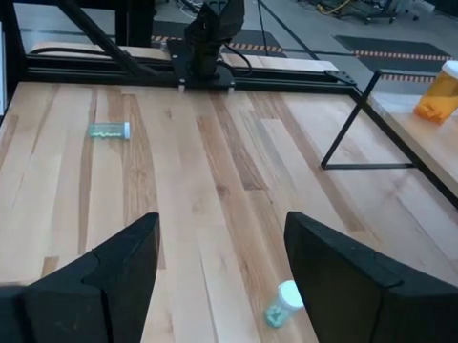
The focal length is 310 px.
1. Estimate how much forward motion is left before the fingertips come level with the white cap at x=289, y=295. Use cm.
13.4 centimetres or so.
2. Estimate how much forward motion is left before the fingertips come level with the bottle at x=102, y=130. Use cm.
40.3 centimetres or so.
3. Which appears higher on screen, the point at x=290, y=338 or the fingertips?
The fingertips are higher in the image.
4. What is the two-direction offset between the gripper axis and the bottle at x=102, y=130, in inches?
The gripper should go 6.4 inches to the left and 2.2 inches down.
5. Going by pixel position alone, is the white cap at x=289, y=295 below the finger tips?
Yes.
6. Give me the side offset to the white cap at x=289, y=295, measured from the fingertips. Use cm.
7.8 centimetres to the right.
